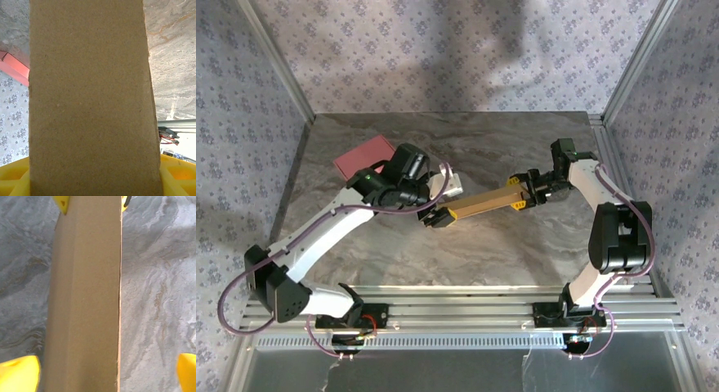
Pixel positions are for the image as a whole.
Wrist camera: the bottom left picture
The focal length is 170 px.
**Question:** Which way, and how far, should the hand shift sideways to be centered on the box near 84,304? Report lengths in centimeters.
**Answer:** 1.8 cm to the left

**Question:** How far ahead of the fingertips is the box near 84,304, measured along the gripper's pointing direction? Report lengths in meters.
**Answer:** 0.056 m

